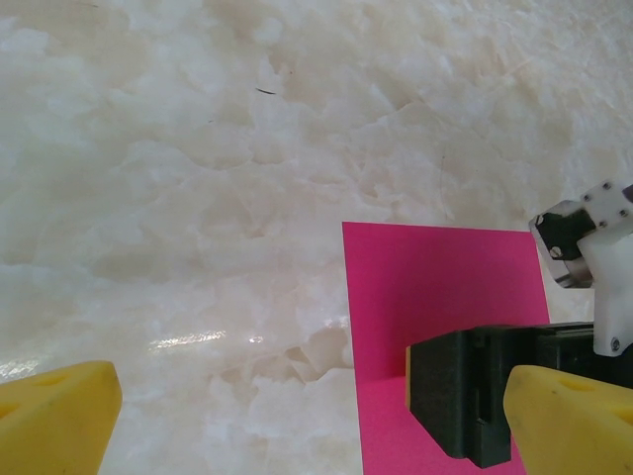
### Euclidean distance, fingertips → the pink paper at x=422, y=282?
18.7cm

